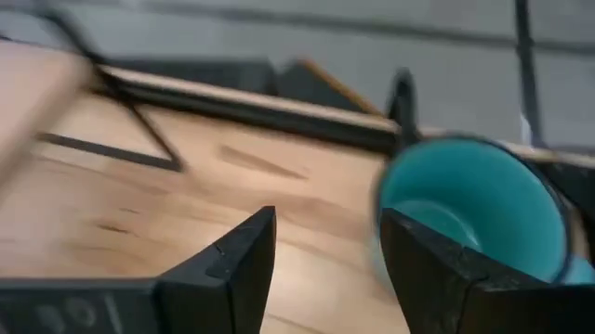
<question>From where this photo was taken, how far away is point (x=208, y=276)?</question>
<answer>6.1 centimetres.</answer>
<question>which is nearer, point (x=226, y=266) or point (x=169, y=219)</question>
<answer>Point (x=226, y=266).</answer>
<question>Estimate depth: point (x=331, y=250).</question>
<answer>27.6 centimetres.</answer>
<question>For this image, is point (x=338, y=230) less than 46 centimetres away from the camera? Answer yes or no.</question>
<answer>Yes.</answer>
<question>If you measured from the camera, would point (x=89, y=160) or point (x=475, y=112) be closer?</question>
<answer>Point (x=89, y=160).</answer>
